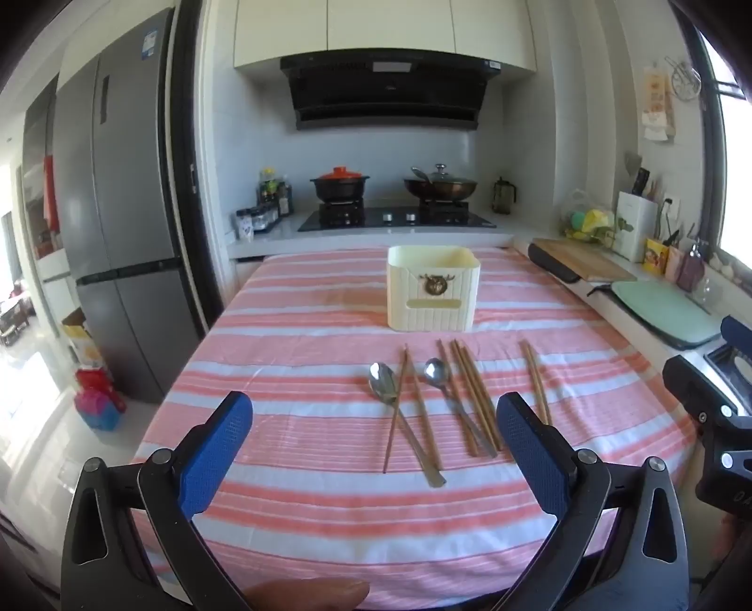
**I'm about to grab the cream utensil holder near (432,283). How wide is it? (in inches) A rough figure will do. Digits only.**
6

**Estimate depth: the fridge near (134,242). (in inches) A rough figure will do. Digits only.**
32

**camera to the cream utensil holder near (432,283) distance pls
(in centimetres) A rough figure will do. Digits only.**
48

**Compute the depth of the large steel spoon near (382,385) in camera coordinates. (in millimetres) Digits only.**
388

